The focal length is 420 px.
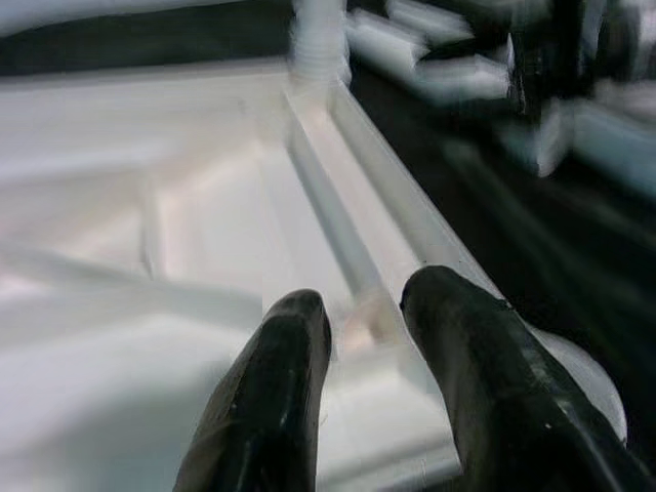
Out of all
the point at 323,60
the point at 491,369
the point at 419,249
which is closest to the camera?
the point at 491,369

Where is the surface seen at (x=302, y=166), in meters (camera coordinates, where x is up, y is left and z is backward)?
(0.059, 0.022, -0.314)

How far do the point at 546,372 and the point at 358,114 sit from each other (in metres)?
0.290

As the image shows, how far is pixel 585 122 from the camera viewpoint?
339 mm

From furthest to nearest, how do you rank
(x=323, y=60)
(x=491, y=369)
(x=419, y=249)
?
(x=323, y=60)
(x=419, y=249)
(x=491, y=369)

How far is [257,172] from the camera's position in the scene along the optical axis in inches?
12.38

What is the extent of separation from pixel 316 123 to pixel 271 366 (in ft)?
0.970

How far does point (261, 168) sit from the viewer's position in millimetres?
316

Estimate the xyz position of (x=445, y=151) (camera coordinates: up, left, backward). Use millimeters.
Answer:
(84, -101, -370)

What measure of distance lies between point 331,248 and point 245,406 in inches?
7.93

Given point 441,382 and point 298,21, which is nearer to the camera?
point 441,382

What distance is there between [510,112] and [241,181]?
231mm

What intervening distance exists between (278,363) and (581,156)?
380 millimetres

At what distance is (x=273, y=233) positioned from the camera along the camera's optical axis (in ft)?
0.913

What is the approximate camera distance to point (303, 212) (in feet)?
0.940

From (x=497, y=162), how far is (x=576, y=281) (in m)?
0.131

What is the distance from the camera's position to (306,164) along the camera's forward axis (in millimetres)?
314

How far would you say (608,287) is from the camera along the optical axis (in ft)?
0.909

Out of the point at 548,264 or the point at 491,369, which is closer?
the point at 491,369

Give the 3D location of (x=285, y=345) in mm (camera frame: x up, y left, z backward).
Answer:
(-17, 8, -70)

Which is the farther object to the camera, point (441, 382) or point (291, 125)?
point (291, 125)

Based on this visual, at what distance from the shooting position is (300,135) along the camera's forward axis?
12.94 inches

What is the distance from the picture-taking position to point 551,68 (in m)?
0.303
